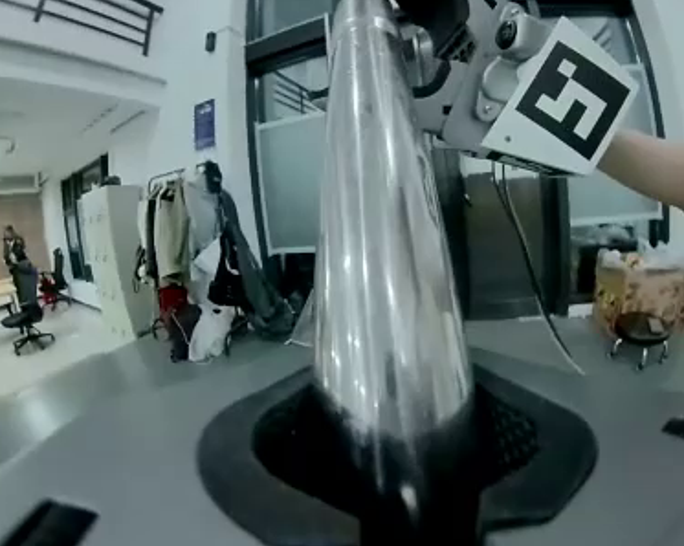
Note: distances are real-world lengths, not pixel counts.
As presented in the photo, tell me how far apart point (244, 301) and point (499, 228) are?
2.142 m

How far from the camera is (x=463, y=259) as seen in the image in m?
2.081

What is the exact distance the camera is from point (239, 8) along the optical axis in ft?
6.622

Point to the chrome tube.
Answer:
[389,242]

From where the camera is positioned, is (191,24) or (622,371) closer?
(622,371)

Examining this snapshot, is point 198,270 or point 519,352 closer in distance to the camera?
point 519,352

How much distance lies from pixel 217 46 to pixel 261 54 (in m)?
0.446

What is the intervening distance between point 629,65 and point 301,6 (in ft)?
10.325

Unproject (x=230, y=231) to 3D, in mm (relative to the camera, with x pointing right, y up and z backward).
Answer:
(-933, 317, -2275)

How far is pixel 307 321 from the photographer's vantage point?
2.226 metres

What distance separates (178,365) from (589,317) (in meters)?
3.275

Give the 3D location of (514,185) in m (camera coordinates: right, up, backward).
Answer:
(1.291, 0.623, -1.760)

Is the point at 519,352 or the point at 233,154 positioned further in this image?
the point at 233,154

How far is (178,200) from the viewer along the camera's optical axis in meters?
2.083

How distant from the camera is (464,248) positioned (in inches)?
80.63

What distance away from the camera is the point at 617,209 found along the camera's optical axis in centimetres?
148.7

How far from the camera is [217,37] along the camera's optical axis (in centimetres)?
205.2

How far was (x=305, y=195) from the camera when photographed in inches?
99.42
